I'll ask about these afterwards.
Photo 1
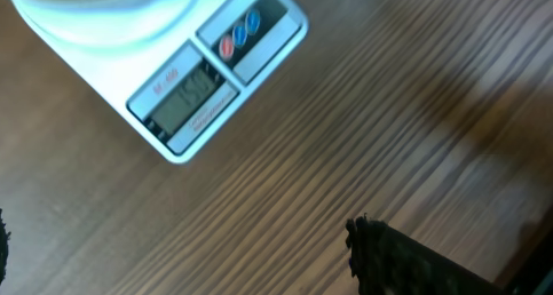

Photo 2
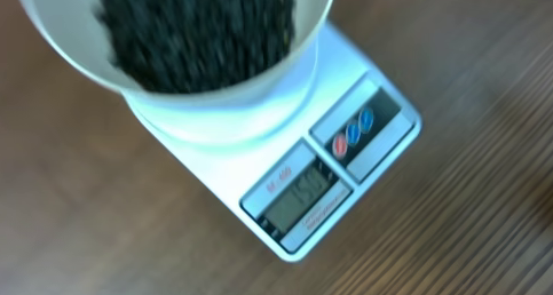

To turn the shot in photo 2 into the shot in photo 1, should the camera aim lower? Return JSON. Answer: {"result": "yes"}
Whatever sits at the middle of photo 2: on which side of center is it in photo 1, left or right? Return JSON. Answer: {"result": "left"}
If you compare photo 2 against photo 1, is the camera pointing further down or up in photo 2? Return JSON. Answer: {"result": "up"}
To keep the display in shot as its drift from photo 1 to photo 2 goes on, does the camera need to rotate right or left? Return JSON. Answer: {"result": "right"}
